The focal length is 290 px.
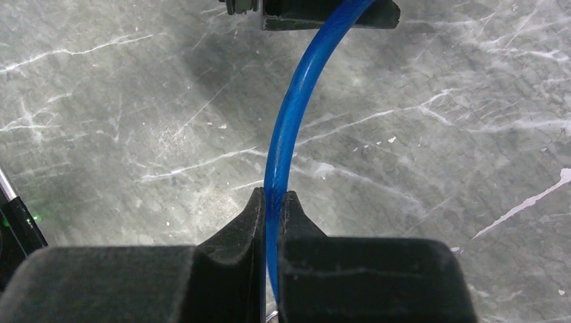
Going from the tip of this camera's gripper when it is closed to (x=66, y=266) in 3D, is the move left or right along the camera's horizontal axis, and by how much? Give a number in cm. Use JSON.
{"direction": "left", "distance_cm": 1.9}

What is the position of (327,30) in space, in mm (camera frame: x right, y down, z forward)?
(19, -67, 151)

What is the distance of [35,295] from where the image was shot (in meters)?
0.030

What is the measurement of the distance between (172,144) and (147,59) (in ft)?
0.272

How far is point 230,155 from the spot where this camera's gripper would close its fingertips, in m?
0.121

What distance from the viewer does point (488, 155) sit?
9.09 inches

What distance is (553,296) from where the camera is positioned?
8.83 inches

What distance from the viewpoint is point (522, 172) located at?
0.228m

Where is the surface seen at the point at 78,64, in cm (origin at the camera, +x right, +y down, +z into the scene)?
(-20.5, -9.3, 27.9)

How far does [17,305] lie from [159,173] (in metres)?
0.255

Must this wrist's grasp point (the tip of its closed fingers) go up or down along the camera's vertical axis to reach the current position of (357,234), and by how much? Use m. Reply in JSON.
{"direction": "down", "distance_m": 0.043}

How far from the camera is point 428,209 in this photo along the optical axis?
0.237 meters

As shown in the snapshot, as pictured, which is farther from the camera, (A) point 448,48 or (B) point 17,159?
(B) point 17,159

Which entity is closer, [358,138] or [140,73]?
[358,138]

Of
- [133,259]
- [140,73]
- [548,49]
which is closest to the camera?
[133,259]

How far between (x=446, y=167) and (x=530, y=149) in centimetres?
6.4

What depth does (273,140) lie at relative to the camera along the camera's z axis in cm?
14.7

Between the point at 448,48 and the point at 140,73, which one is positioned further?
the point at 140,73

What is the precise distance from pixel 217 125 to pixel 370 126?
132 mm

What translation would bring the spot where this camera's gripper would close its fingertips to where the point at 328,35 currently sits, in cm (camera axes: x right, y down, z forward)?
(2.5, -8.3, 0.2)

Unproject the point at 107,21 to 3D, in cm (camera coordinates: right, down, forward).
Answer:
(-17.4, -13.2, 27.5)

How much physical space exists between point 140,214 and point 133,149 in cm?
6.2

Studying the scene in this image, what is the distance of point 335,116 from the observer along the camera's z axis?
247 millimetres

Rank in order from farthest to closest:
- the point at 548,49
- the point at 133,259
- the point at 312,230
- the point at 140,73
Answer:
the point at 140,73
the point at 548,49
the point at 312,230
the point at 133,259

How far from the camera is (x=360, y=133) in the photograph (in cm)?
24.4

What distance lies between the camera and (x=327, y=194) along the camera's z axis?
24.7 centimetres

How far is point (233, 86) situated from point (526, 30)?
241mm
